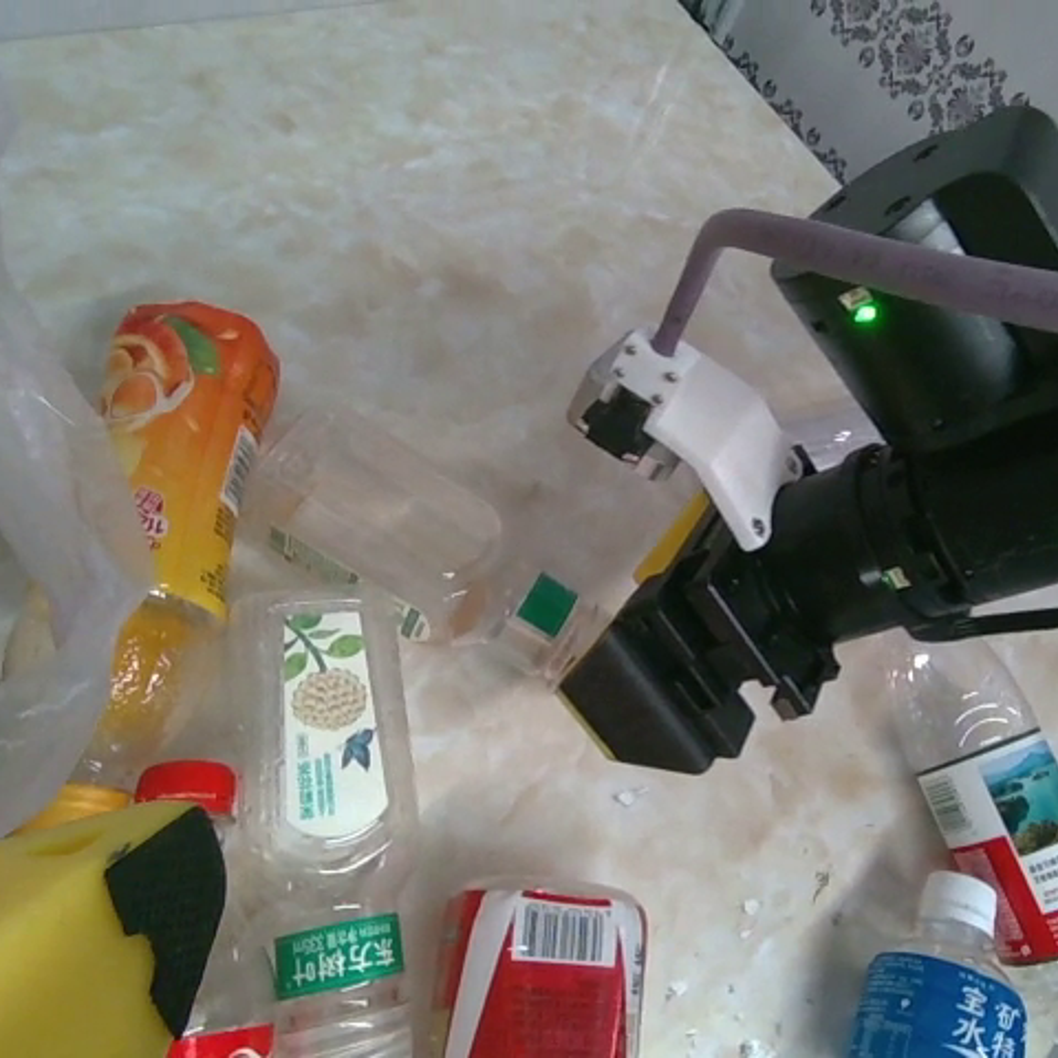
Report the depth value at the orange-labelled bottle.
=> ~31.2 cm
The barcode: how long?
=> ~3.3 cm
